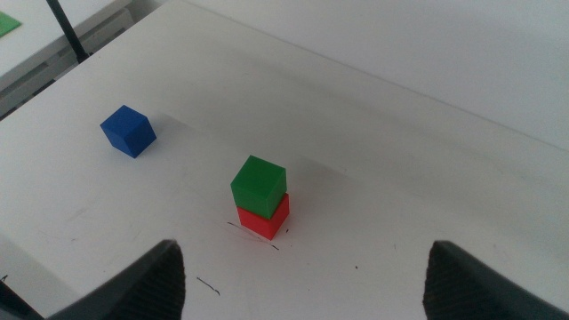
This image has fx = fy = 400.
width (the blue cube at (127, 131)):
7.0 centimetres
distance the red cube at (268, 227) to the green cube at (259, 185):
7.1 centimetres
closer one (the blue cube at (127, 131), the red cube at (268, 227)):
the red cube
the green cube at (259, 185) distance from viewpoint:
47.0 centimetres
